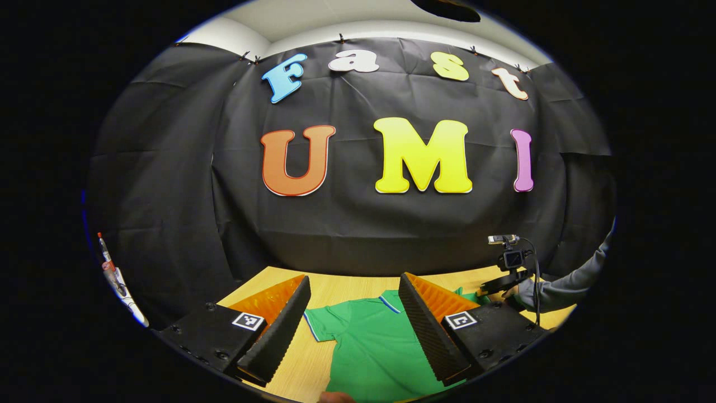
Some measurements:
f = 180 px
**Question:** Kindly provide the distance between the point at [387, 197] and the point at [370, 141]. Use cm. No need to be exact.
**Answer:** ~23 centimeters

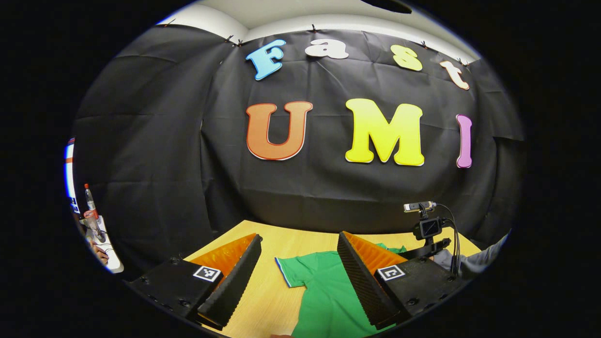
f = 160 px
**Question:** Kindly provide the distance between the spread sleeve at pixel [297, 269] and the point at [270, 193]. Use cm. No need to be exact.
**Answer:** ~37 centimeters

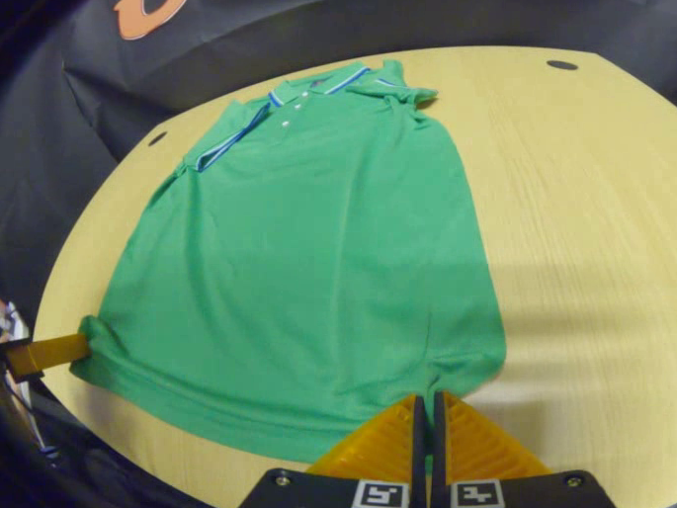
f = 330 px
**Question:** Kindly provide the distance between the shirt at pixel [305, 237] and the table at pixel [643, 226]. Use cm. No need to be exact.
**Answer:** ~26 centimeters

